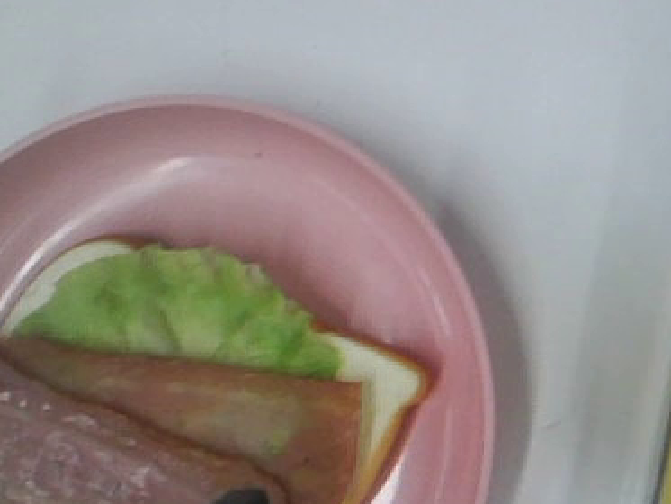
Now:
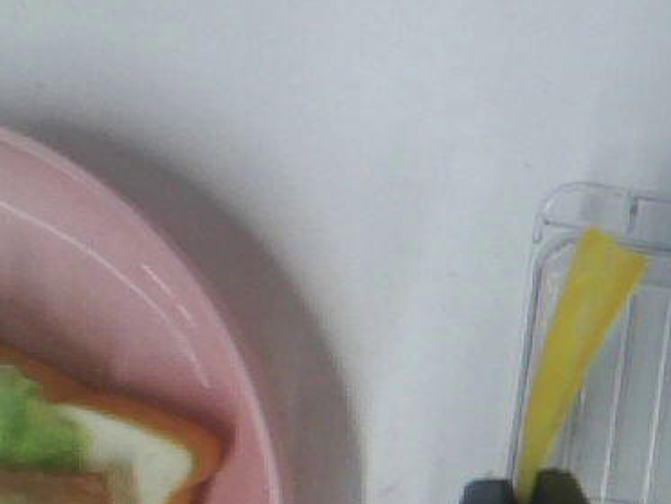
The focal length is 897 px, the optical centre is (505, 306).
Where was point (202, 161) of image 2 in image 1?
[428, 164]
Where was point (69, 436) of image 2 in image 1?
[329, 357]
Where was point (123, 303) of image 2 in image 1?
[365, 265]
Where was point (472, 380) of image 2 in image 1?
[624, 345]
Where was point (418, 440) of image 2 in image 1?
[578, 389]
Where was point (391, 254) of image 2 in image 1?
[567, 244]
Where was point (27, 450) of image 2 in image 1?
[298, 365]
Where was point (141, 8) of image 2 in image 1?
[393, 49]
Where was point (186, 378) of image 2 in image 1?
[408, 325]
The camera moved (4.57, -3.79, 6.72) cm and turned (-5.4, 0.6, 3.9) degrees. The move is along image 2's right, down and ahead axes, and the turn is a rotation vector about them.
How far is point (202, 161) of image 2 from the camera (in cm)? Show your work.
In image 1: (428, 164)
Lens distortion: small
Corrected for the turn = (428, 164) rotated by (5.4, -0.6, -3.9) degrees = (404, 82)
Shift in x = 404 - 202 = 202 px
Pixels from centre = 404 - 505 = -101 px
Depth = (focal length * move right - pixels from centre * move ahead) / shift = (897 * 4.57 - (-101) * 6.72) / 202 = (4099.29 - (-678.72)) / 202 = 4778.01 / 202 = 23.7 cm
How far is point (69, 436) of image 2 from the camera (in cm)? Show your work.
In image 1: (329, 357)
Lens distortion: small
Corrected for the turn = (329, 357) rotated by (5.4, -0.6, -3.9) degrees = (321, 285)
Shift in x = 321 - 69 = 252 px
Pixels from centre = 321 - 505 = -184 px
Depth = (focal length * move right - pixels from centre * move ahead) / shift = (897 * 4.57 - (-184) * 6.72) / 252 = (4099.29 - (-1236.48)) / 252 = 5335.77 / 252 = 21.2 cm
